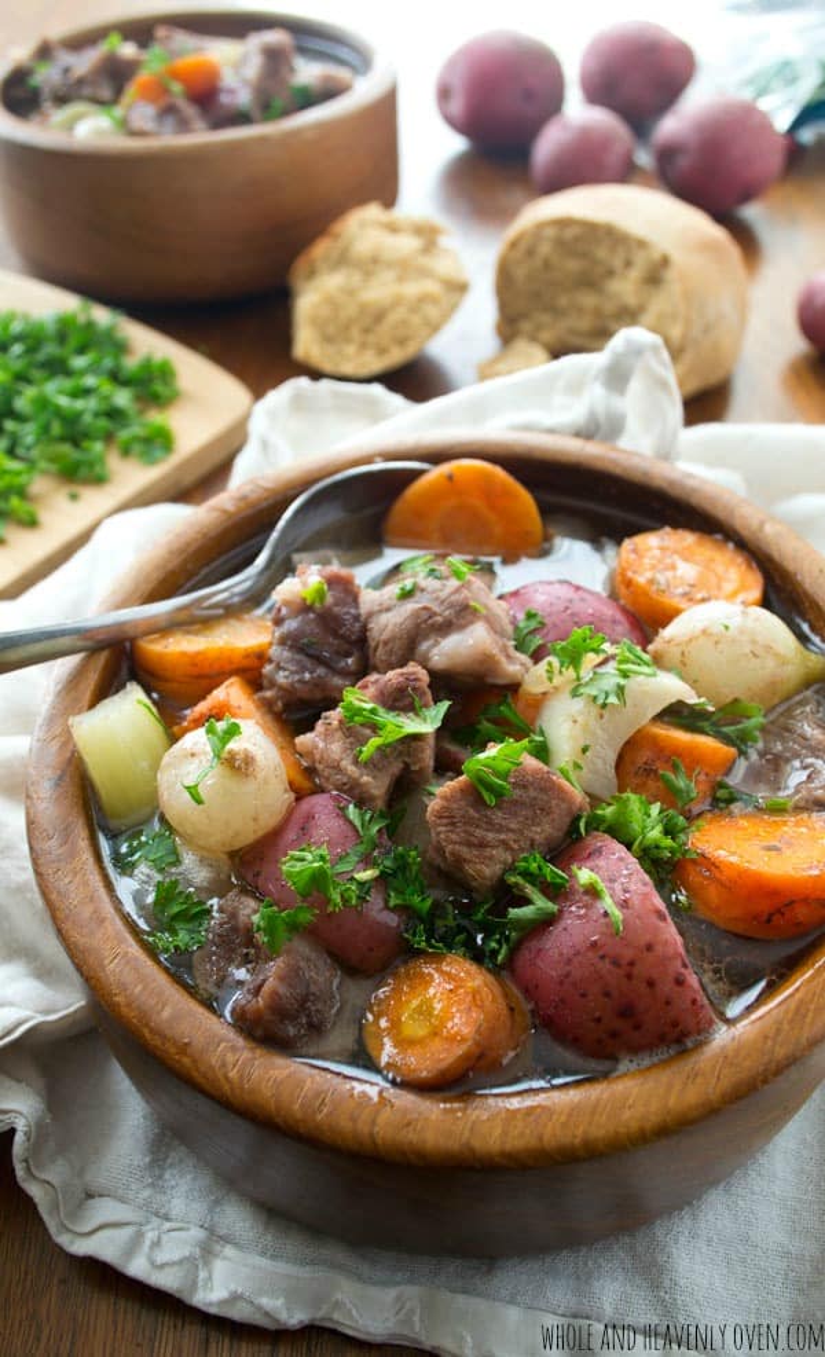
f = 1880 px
1. Estimate the camera's range to the beef chunk near (443, 631).
[a] 41.1 cm
[b] 24.1 cm
[a]
2. does the crusty bread roll near (623, 278) sit closer to the lens than the spot at (211, 22) does
[a] No
[b] Yes
[b]
3. What distance separates the carrot slice near (466, 512) from the camera?
[a] 20.6 cm
[b] 30.9 cm
[c] 69.7 cm
[d] 46.4 cm
[d]
4. Between the spot at (33, 396) and the red potato near (609, 963), what's closest to the camera?
[a] the spot at (33, 396)
[b] the red potato near (609, 963)
[b]
